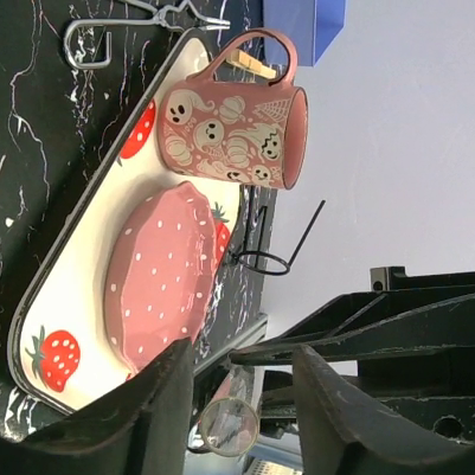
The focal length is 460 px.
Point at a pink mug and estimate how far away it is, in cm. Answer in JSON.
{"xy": [231, 130], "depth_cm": 38.2}
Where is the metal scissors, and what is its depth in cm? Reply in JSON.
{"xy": [171, 26], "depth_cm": 39.6}
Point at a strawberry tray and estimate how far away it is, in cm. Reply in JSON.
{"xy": [65, 364], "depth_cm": 35.0}
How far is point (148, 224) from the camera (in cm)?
40.5
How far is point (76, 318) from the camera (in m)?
0.35
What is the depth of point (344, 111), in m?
0.85
